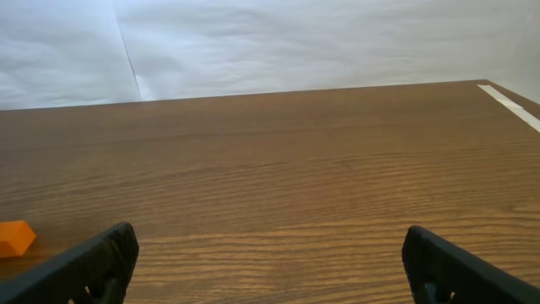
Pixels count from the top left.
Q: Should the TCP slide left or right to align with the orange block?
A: left
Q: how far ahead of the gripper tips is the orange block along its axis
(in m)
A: 0.134
